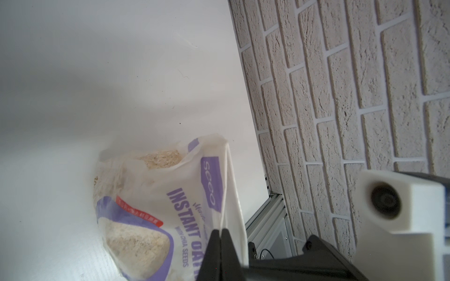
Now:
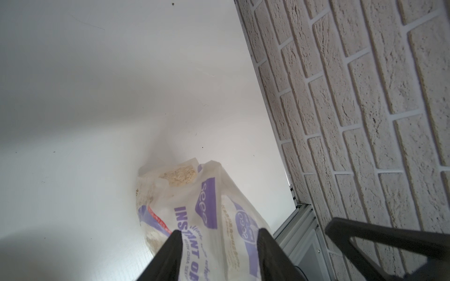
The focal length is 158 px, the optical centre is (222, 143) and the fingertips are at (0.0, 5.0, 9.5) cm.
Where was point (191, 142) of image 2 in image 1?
[169, 122]
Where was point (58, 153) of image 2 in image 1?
out of view
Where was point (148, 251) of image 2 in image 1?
[106, 257]
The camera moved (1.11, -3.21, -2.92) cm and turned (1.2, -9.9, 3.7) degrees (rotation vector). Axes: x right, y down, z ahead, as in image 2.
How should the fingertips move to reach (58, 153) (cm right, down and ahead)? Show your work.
In image 1: out of view, so can't triangulate
Estimated depth ≈ 21.0 cm
Right of the camera = (x - centre x) × depth / focal length = (58 - 222) × 21.0 / 158 = -21.8 cm
Down from the camera = (y - centre y) × depth / focal length = (153 - 143) × 21.0 / 158 = 1.3 cm
From the fingertips = (right, down, depth) - fingertips = (-21.8, 1.3, 21.0) - (0.0, 5.0, 9.5) = (-21.8, -3.7, 11.5) cm
Would the fingertips close on that exact spot? no
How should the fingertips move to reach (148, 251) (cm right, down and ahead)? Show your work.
In image 1: (106, 257)
Lens distortion: small, but non-square pixels can throw off triangulation
Estimated depth ≈ 25.2 cm
Right of the camera ≈ -11.9 cm
Down from the camera ≈ 16.2 cm
From the fingertips = (right, down, depth) - fingertips = (-11.9, 16.2, 25.2) - (0.0, 5.0, 9.5) = (-11.9, 11.2, 15.7) cm
Would the fingertips close on that exact spot? no
